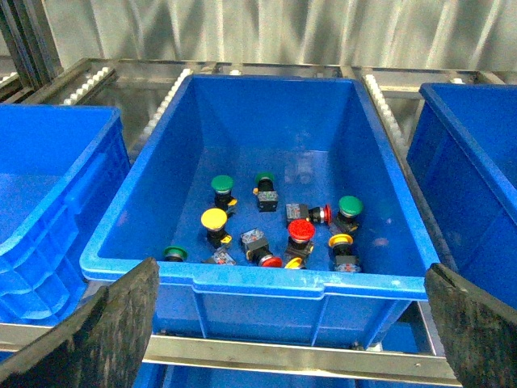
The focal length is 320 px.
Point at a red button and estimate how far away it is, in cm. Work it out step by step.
Location: (300, 231)
Edge pixels: (287, 229), (313, 229)
Size in the image = 313 - 287 = 26 px
Real size ≈ 3.9 cm
Depth = focal length * real size / size in the image = 320 * 3.9 / 26 = 48.0 cm
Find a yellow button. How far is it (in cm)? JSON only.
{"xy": [214, 219], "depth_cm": 51.5}
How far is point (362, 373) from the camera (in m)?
0.37
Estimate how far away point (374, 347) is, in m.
0.40
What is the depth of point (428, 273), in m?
0.10
